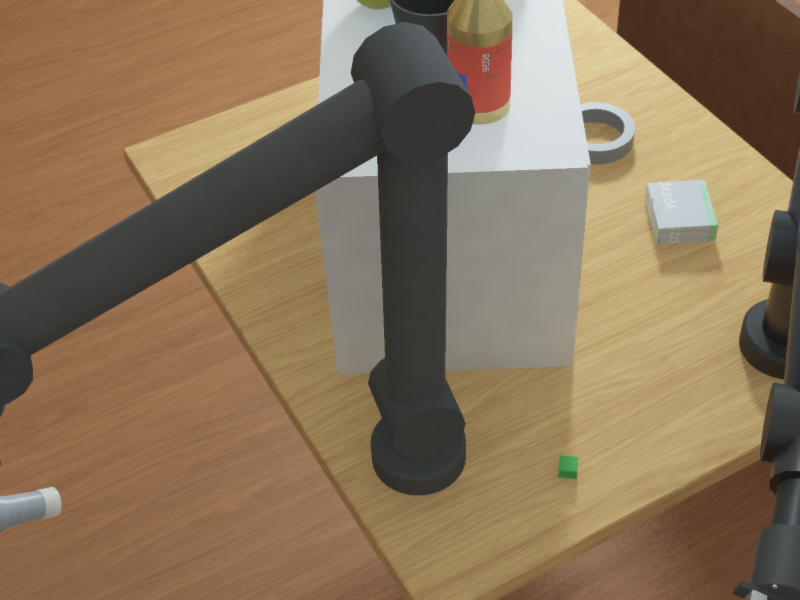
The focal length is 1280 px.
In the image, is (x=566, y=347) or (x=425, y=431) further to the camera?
(x=566, y=347)

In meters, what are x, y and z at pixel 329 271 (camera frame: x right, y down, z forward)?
(-0.075, -0.030, 1.369)

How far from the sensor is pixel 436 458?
136.4 centimetres

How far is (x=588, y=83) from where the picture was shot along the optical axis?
6.064 ft

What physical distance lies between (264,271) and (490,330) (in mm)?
332

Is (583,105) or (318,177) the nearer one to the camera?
(318,177)

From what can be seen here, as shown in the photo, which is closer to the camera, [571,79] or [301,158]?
[301,158]

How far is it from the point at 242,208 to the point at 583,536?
20.91 inches

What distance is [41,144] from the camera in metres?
2.808

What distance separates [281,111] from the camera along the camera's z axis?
1.835m

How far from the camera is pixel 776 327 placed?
1437 millimetres

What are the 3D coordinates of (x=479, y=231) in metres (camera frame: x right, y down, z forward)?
(0.083, -0.071, 1.328)

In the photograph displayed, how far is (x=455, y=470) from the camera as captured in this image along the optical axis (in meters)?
1.367

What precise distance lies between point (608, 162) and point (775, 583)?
74.6cm

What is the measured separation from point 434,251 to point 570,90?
0.311 metres

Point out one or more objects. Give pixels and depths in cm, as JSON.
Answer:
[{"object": "box", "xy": [681, 212], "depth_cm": 161.4}]

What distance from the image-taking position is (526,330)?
1.441 meters

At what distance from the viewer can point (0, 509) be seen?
1.254 m
